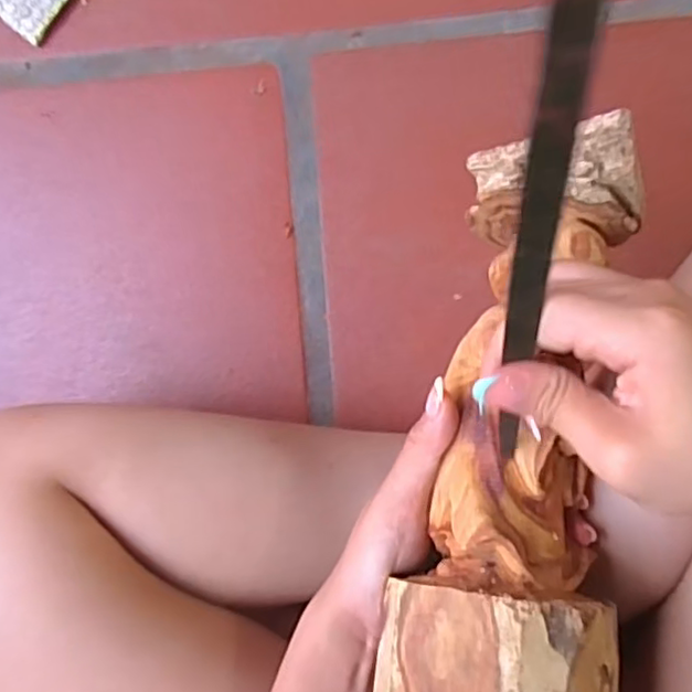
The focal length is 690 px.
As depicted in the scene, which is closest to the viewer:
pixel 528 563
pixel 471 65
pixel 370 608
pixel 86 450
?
pixel 528 563

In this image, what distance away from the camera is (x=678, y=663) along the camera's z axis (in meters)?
0.304

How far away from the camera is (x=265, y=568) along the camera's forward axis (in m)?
0.377

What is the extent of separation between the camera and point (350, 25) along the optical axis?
49.6 cm

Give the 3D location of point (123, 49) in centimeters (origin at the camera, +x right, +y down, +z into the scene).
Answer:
(-15.4, -20.6, 51.6)

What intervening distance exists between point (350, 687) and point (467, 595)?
0.287 ft

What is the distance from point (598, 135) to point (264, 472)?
0.776ft

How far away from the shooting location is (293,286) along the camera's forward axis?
48.8cm

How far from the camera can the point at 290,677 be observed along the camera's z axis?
30.9 cm

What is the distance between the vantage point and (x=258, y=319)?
0.489 m

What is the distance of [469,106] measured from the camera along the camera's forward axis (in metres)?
0.462

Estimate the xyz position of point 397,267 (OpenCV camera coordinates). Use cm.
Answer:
(3.6, -5.1, 46.7)

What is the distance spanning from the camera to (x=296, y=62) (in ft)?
1.625

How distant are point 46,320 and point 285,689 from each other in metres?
0.320

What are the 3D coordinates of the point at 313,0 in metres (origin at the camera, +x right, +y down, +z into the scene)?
(-0.020, -0.237, 0.501)

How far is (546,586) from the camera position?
0.863 ft

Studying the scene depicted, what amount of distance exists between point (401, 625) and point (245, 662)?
0.397ft

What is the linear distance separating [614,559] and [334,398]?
22.5cm

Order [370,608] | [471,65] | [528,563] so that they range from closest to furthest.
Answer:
[528,563] < [370,608] < [471,65]

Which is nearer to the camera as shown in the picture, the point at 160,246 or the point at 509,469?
the point at 509,469

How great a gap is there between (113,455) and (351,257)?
201 millimetres

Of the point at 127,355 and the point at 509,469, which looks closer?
the point at 509,469
